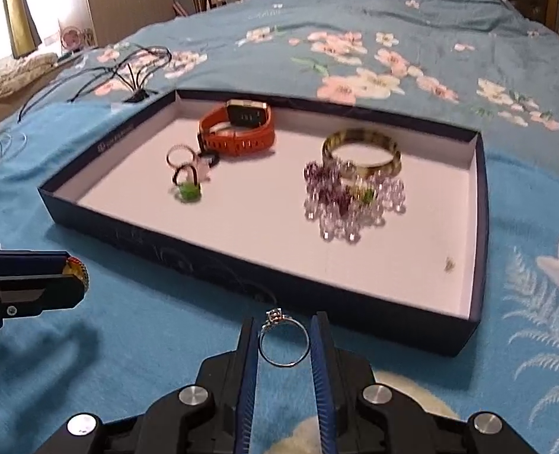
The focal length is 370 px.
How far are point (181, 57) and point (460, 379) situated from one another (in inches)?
39.84

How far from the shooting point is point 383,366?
155 mm

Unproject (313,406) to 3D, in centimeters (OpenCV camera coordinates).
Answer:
(1.5, 7.8, 14.4)

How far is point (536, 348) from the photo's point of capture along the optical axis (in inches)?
5.82

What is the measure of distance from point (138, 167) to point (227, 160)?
0.080 m

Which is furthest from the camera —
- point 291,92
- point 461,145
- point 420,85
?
point 420,85

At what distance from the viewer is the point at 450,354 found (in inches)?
5.96

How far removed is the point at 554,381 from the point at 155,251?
0.229 meters

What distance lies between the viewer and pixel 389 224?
223 millimetres

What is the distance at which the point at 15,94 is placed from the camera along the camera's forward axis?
1.620m

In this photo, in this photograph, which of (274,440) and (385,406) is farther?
(274,440)

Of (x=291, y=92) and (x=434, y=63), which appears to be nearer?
(x=291, y=92)

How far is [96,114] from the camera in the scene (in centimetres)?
40.6

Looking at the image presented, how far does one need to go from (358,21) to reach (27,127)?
84.0 centimetres

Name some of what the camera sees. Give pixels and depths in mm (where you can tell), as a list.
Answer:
- shallow tray [375, 302]: 148 mm
- bed [399, 24]: 927 mm
- bangle [361, 151]
- orange watch [242, 127]
- green stone [188, 189]: 252 mm
- silver ring [283, 342]

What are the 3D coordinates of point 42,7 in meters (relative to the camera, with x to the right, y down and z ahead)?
(-1.649, -1.551, 1.799)

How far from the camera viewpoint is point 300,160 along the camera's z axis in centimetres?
28.2

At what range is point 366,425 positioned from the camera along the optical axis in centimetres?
7.1
